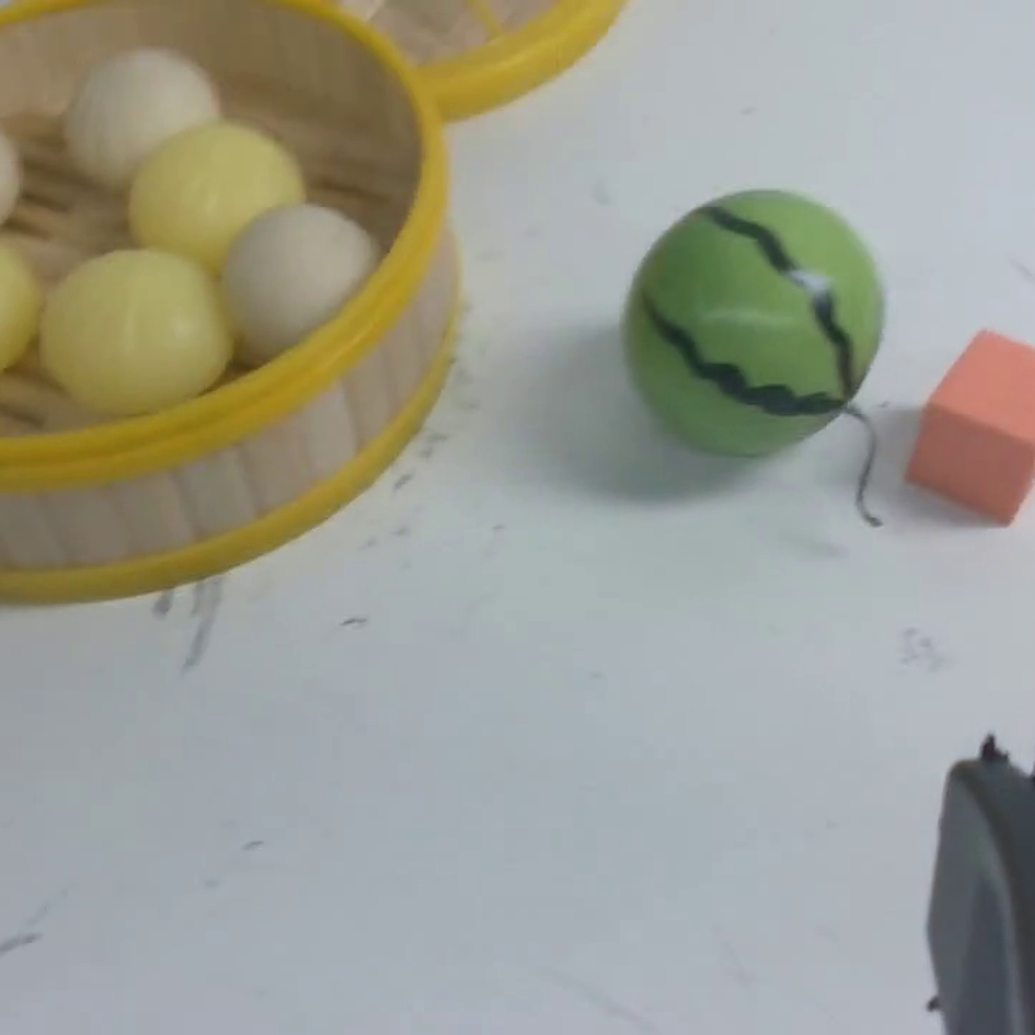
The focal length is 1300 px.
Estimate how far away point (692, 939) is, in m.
0.33
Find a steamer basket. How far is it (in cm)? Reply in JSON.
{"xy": [38, 500], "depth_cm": 36.1}
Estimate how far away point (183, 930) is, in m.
0.34
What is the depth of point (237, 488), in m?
0.38
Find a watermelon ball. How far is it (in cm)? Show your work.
Position in the image: (752, 318)
Opposite edges: (650, 406), (857, 236)
Span in pixels = sqrt((857 - 650)^2 + (406 - 236)^2) = 268 px
Physical span: about 7.4 cm
Distance from the camera = focal length * physical span / span in pixels = 1300 * 7.4 / 268 = 35.9 cm
